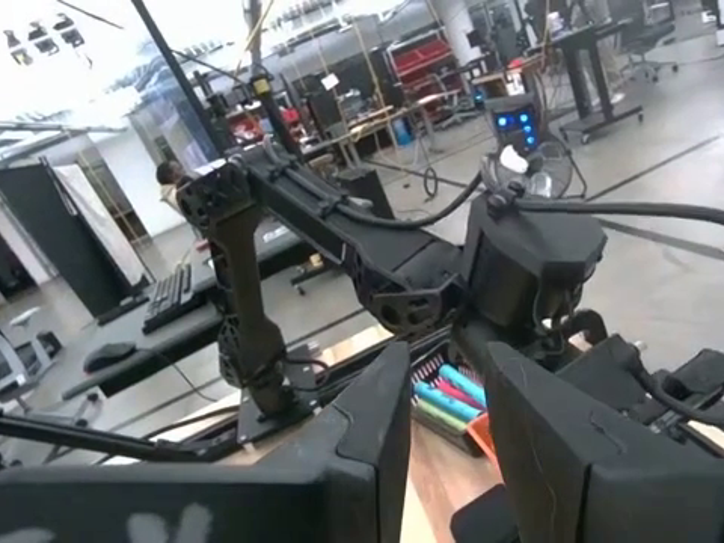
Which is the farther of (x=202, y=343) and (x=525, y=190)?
(x=202, y=343)

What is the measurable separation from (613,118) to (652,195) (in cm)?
176.1

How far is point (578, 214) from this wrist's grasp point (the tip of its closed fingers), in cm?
21.2

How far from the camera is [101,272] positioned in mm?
3893

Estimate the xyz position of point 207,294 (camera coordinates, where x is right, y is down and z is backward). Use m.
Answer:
(-0.370, 0.057, -1.213)

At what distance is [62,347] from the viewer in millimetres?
3823

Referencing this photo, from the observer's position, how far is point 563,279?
0.262 metres

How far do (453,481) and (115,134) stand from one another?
16.505ft

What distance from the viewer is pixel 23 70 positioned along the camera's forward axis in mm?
4469

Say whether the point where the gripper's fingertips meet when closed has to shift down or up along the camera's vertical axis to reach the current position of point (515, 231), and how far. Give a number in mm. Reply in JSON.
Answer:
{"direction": "up", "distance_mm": 41}

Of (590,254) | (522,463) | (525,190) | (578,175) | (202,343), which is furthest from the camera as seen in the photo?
(578,175)

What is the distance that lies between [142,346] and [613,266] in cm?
219.0

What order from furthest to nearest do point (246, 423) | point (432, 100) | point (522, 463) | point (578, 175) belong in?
point (432, 100), point (578, 175), point (246, 423), point (522, 463)

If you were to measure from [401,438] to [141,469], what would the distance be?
5.2cm

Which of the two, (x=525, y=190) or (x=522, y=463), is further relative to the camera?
(x=525, y=190)

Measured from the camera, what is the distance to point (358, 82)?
4.728 m

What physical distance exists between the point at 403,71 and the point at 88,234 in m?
3.121

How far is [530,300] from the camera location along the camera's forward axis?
10.85 inches

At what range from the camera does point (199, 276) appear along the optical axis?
1.268 metres

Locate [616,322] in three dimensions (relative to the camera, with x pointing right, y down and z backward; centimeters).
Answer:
(108.4, 21.5, -200.0)

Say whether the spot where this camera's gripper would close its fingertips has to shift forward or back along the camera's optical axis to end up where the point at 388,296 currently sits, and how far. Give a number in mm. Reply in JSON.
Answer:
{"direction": "forward", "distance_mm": 235}

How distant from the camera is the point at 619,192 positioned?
123.85 inches

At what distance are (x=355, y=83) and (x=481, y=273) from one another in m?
4.786

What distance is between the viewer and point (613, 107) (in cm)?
452.2

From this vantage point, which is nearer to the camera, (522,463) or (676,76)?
(522,463)

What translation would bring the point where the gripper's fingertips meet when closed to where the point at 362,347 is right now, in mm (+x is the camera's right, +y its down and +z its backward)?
(-16, 108, -713)

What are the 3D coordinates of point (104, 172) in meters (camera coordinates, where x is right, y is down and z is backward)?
(-2.411, -0.932, -4.791)
